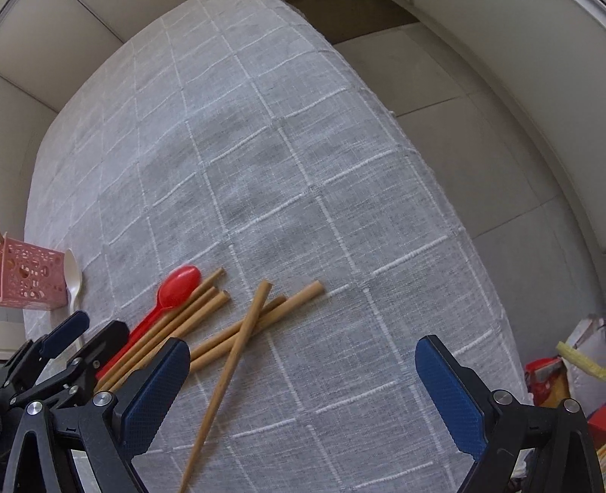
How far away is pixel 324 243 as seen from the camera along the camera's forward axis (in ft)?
0.603

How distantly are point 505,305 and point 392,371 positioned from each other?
40.3 cm

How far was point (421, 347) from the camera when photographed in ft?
0.288

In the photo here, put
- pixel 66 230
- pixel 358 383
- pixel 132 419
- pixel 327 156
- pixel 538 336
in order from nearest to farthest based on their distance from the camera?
pixel 132 419 < pixel 358 383 < pixel 327 156 < pixel 66 230 < pixel 538 336

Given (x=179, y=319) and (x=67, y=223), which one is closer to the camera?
(x=179, y=319)

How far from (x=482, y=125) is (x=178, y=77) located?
0.574m

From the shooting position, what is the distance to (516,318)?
1.325 ft

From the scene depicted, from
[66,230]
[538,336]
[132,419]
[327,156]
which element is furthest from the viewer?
[538,336]

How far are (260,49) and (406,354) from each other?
0.311 m

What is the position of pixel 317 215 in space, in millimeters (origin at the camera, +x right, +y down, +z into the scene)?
(9, -26, 187)

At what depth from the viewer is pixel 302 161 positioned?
0.197 metres

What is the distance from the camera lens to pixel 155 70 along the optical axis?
0.948ft

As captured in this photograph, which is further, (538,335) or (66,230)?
(538,335)

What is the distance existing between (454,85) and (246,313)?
2.162 ft

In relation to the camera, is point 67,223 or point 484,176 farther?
point 484,176

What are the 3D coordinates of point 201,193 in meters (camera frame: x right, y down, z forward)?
(-0.084, -0.050, 0.217)

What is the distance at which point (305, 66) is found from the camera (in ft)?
0.702

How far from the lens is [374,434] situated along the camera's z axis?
6.03 inches

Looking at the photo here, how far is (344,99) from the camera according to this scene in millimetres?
197

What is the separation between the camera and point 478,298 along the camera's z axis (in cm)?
15.4

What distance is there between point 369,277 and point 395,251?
0.023 metres

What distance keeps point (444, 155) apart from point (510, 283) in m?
0.278

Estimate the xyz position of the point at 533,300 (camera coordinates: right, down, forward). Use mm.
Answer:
(429, 85, 397)
